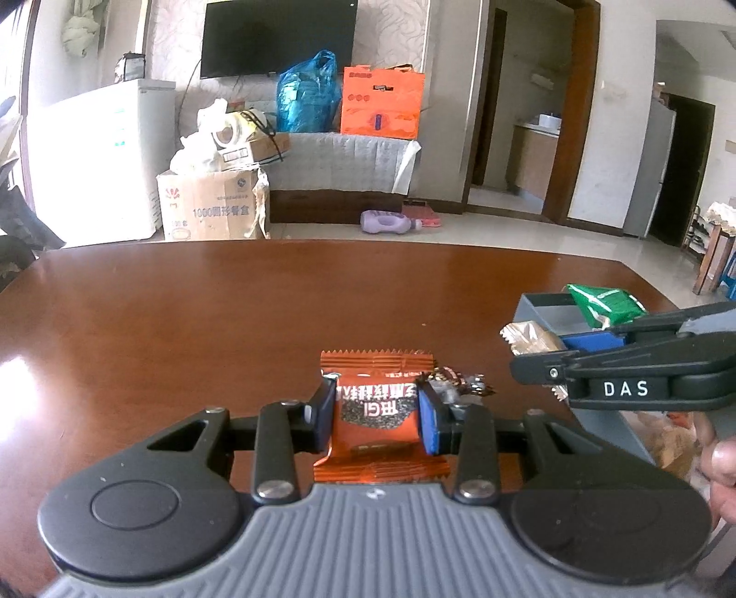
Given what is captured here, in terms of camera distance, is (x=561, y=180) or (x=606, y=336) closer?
(x=606, y=336)

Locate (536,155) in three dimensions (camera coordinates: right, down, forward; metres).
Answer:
(1.661, -1.546, 2.975)

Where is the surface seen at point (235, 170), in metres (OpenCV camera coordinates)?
(-0.593, -0.581, 1.296)

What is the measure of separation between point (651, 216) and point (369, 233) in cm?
326.1

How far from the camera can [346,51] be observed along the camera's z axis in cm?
162.2

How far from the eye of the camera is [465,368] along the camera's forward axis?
0.29 metres

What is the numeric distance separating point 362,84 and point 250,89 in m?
0.79

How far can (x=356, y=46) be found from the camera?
1674mm

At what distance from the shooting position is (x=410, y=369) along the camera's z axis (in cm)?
15.2

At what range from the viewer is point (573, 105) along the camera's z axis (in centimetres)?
212.0

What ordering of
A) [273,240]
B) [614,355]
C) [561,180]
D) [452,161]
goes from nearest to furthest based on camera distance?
[614,355] → [273,240] → [452,161] → [561,180]

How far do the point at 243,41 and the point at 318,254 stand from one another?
1975mm

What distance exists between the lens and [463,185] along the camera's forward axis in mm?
2268

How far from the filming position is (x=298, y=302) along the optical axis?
35.7cm

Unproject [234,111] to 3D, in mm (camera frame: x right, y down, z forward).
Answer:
(-656, -920, 1325)

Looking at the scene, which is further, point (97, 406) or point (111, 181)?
point (111, 181)

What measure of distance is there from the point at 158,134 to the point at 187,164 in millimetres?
487

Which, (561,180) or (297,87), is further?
(561,180)

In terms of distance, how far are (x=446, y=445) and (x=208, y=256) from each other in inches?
17.01

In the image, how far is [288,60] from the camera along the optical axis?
5.284 ft

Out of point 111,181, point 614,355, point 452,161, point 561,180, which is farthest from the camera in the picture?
point 561,180

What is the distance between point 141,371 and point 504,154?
157.50 inches

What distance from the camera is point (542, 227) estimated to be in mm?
2408
